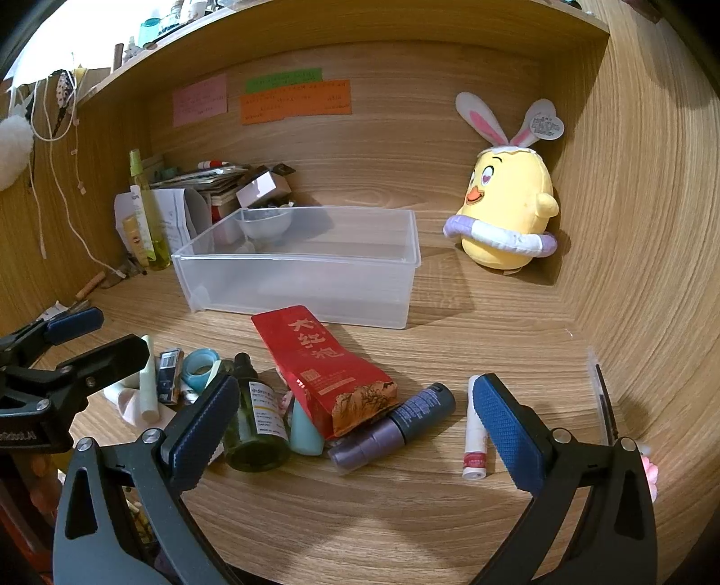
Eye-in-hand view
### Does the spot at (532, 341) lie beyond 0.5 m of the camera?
nope

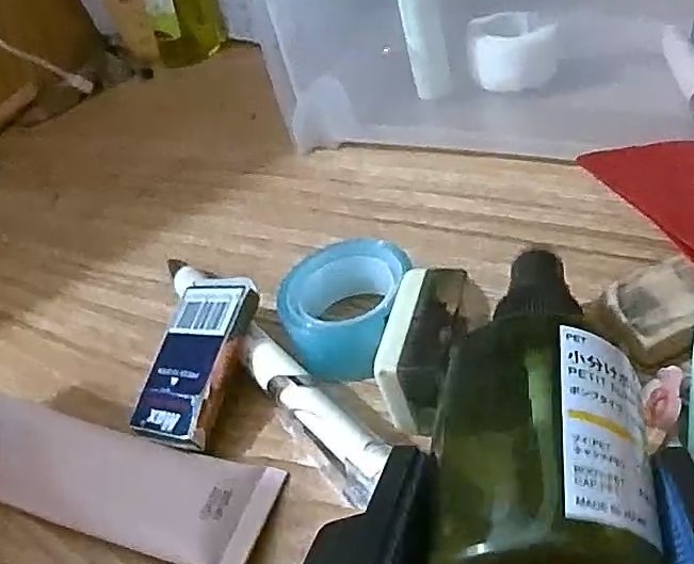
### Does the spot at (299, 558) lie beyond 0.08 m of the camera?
yep

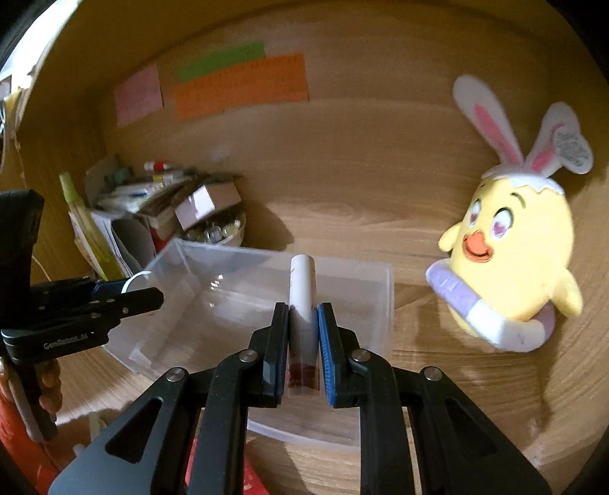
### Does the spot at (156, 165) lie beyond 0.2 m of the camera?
yep

